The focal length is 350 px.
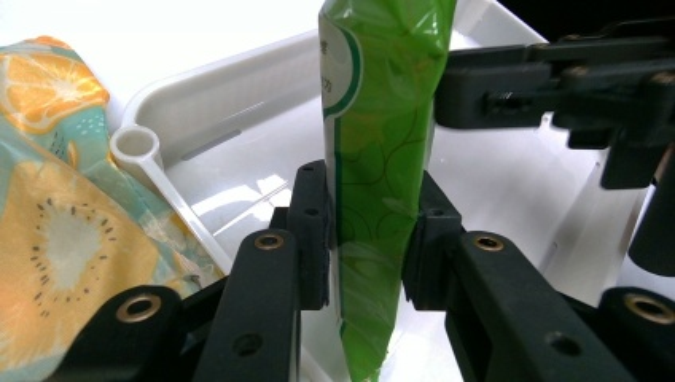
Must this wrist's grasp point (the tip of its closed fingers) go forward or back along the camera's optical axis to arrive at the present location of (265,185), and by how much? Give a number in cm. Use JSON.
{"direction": "forward", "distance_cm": 6.8}

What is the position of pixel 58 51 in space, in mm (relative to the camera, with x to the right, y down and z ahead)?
(-132, -66, 162)

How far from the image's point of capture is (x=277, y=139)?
19.7 cm

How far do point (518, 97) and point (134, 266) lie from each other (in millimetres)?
131

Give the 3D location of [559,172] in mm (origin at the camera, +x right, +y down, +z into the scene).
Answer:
(172, -14, 266)

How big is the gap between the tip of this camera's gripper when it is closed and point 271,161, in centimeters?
9.1

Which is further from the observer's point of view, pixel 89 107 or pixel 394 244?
pixel 89 107

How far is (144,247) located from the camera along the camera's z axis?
0.088 m

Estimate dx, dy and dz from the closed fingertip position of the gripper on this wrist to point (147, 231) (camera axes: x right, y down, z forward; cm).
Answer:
(-7.5, 1.2, 0.7)

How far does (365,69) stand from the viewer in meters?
0.063

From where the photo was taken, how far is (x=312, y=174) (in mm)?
102

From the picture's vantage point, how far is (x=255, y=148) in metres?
0.189

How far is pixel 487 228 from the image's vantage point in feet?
0.710

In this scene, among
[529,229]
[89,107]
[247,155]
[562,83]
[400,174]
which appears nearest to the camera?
[400,174]

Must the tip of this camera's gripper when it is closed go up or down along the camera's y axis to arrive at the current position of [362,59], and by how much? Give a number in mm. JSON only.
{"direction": "up", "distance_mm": 26}

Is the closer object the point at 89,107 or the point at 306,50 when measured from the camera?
the point at 89,107

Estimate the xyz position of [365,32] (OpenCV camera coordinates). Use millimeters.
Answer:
(5, -28, 60)

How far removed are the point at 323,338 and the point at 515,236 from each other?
14.3 centimetres

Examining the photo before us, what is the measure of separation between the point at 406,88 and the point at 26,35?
219mm

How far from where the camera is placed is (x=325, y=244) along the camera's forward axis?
85mm

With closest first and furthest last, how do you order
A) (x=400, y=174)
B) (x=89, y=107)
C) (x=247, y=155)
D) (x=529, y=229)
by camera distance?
1. (x=400, y=174)
2. (x=89, y=107)
3. (x=247, y=155)
4. (x=529, y=229)

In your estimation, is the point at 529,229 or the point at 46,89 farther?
the point at 529,229

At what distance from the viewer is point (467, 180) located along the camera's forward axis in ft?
0.760

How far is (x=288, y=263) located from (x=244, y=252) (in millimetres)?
10

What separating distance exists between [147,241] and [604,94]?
14.9 cm

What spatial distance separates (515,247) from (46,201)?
10.9 cm

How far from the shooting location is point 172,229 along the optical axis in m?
0.121
